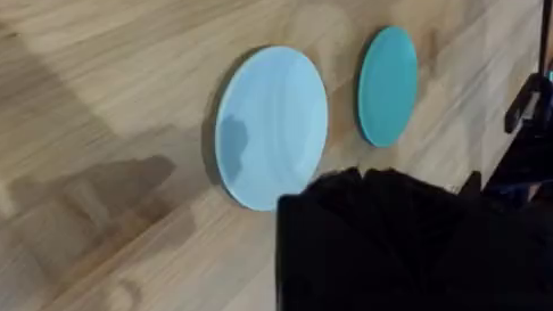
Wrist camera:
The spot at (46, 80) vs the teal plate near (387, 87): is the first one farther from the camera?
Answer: No
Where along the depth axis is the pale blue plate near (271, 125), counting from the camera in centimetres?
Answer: About 29.1 centimeters.
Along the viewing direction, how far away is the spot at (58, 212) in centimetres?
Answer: 19.5 centimeters or so.
